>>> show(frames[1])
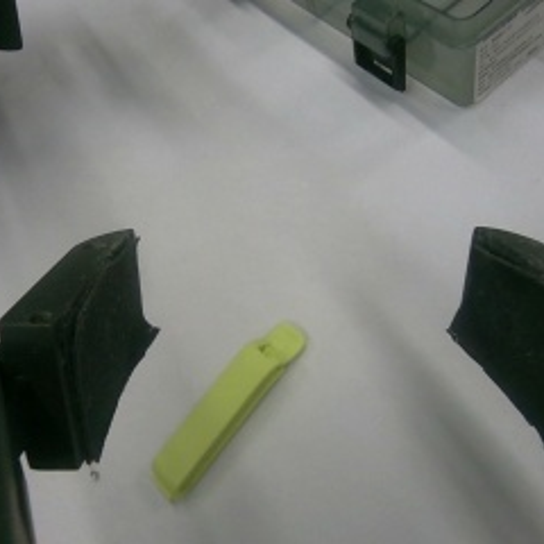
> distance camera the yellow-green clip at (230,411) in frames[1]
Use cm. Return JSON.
{"result_cm": 15.6}
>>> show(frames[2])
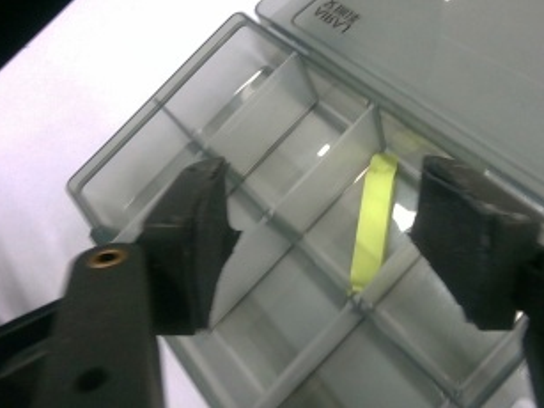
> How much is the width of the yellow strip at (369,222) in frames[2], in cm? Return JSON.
{"result_cm": 1.4}
